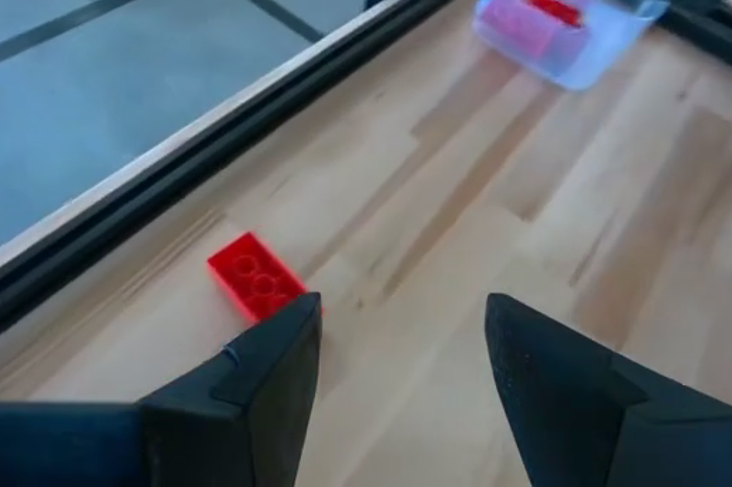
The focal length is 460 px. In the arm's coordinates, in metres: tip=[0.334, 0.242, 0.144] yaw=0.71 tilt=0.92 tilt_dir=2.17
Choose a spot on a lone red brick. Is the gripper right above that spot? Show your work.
Lone red brick: pixel (256, 274)
Where the gripper would land: (346, 429)
Error right in the image ~ -0.055 m
Error up in the image ~ 0.075 m
Image right, in the arm's axes = (cos(yaw), sin(yaw)) = (cos(0.71), sin(0.71)) = (0.758, 0.652)
Image up, in the arm's axes = (-sin(yaw), cos(yaw)) = (-0.652, 0.758)
Move = error right * image right + error up * image up = -0.055 * (0.758, 0.652) + 0.075 * (-0.652, 0.758) = (-0.091, 0.021) m
Target = tip + move = (0.334, 0.242) + (-0.091, 0.021) = (0.243, 0.263) m
Distance to move = sqrt((-0.091)**2 + 0.021**2) = 0.093 m
Lined up (within 0.02 m)? 0.093 >= 0.02, so no
